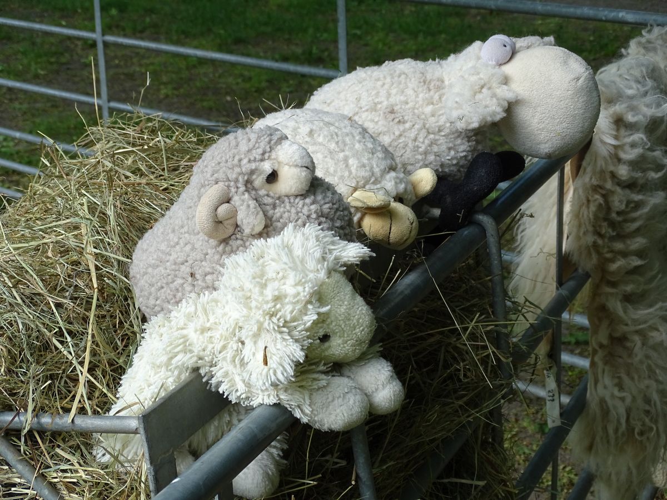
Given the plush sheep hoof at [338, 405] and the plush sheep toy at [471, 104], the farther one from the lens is the plush sheep toy.
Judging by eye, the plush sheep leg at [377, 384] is 1.26 meters from the camera.
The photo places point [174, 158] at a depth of 1.89 meters.
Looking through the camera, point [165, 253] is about 1.31 meters away.
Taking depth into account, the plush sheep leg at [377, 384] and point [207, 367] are 0.18 meters apart.
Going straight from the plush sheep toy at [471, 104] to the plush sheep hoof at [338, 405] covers 0.50 meters.
